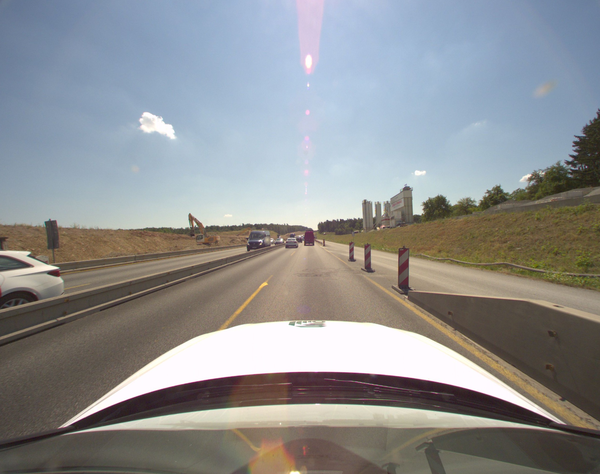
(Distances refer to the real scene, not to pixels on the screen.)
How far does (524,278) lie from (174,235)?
3038 inches

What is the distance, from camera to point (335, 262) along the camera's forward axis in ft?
45.7

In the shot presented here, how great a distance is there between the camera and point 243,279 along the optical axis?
8.31 metres

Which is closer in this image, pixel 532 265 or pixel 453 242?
pixel 532 265

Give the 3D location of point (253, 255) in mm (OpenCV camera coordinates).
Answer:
(-4165, 1607, 18393)

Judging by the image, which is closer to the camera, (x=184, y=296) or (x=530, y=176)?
(x=184, y=296)

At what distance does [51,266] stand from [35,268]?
33 centimetres

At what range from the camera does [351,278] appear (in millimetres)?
8221

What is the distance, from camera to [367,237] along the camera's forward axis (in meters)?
49.4

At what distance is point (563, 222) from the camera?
12971mm

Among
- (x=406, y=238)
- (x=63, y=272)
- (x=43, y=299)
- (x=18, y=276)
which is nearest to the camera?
(x=18, y=276)

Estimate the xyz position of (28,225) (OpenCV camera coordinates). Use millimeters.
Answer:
(-43663, -1600, 35503)

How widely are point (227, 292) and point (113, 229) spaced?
192 feet

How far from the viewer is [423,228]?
2941 centimetres

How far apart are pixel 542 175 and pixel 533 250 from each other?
69.2 m

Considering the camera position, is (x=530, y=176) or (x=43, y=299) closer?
(x=43, y=299)

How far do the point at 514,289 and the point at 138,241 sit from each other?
62.8 metres

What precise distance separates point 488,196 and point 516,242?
228ft

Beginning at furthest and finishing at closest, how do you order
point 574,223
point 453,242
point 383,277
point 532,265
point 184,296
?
point 453,242 > point 574,223 > point 532,265 > point 383,277 > point 184,296

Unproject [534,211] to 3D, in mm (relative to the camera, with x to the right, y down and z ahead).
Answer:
(16223, -1652, 15840)

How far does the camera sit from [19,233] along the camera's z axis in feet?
106

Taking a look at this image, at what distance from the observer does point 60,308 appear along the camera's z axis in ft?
13.6

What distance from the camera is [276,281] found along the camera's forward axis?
8.01 metres
